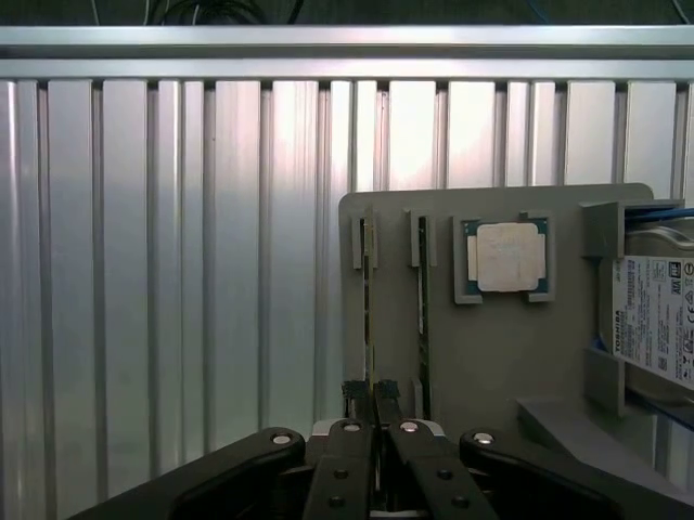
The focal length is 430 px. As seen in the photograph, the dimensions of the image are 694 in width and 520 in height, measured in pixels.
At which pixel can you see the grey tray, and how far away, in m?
[488, 368], 0.283 m

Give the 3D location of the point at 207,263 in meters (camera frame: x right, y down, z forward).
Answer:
(-0.097, -0.001, 0.298)

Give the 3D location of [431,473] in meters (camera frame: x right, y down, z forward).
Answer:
(0.017, 0.041, 0.083)

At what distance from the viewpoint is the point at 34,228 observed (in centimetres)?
30.2

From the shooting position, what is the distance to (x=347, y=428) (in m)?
0.11

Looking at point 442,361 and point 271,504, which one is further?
point 442,361

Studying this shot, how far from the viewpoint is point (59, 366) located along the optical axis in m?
0.30

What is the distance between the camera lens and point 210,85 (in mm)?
296

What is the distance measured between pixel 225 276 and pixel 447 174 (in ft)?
0.55

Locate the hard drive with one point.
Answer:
(651,321)

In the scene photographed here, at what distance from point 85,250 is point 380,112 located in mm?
229

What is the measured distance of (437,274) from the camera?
28.1cm

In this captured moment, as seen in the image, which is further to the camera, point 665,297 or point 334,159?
point 334,159

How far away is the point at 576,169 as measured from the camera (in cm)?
28.4

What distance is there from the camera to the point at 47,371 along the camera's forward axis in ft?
1.00

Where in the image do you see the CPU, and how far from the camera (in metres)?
[506,257], 0.267 metres

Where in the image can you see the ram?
(370, 314)

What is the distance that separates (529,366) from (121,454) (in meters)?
0.29

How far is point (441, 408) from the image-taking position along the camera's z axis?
11.23 inches

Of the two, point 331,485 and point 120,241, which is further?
point 120,241

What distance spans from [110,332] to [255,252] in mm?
119
